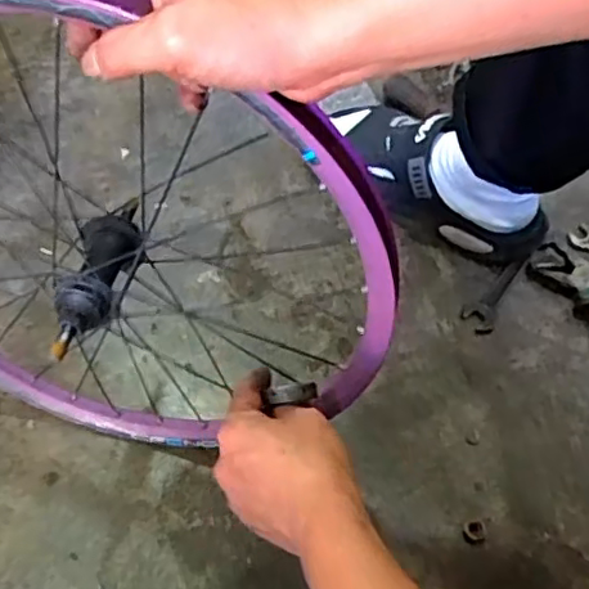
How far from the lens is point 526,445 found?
68.9cm

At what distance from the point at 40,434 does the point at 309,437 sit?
1.096ft

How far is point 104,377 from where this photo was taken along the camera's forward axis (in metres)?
0.681

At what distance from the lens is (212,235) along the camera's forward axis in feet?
2.584

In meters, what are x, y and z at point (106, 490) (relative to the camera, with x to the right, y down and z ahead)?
(-0.170, 0.177, 0.631)

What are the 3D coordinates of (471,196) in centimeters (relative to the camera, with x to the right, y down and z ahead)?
(17.6, -9.8, 75.2)

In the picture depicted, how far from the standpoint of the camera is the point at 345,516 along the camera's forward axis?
37.6 centimetres

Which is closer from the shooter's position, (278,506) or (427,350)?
(278,506)

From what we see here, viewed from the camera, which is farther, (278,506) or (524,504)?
(524,504)

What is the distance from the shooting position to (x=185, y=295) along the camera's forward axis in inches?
28.48

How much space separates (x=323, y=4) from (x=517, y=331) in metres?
0.507

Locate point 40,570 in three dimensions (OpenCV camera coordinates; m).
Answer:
(-0.217, 0.236, 0.590)

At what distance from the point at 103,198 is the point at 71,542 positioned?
391 millimetres

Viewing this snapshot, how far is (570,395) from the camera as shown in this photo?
725 millimetres

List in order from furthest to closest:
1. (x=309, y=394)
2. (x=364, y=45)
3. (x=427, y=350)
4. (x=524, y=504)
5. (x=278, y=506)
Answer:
(x=427, y=350) > (x=524, y=504) > (x=309, y=394) > (x=278, y=506) > (x=364, y=45)

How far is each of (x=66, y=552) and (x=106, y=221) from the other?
295 millimetres

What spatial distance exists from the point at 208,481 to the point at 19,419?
0.190 meters

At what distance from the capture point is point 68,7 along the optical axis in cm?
34.6

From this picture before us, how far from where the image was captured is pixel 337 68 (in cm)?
34.0

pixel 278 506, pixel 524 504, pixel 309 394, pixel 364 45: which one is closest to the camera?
pixel 364 45

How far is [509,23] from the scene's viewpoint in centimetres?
31.5

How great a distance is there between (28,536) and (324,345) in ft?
1.096

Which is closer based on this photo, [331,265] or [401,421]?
[401,421]
